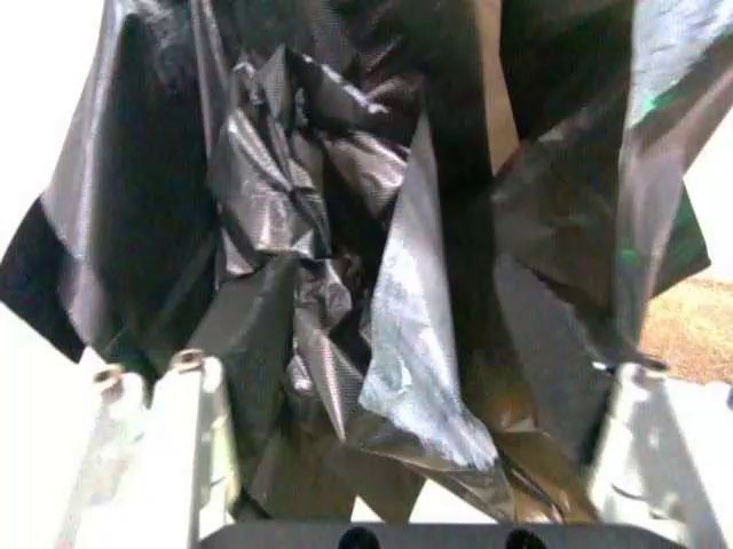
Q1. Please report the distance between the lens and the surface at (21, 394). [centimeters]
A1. 18.9 centimeters

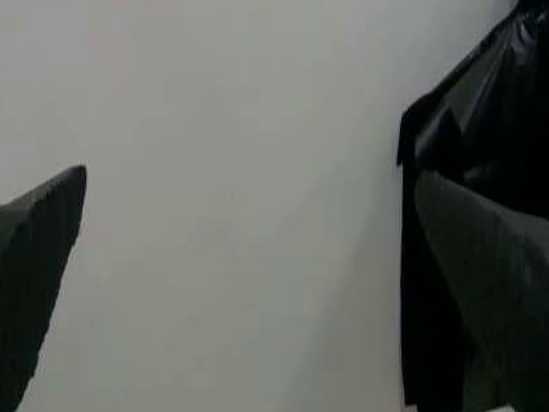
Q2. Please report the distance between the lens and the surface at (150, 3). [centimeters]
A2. 48.5 centimeters

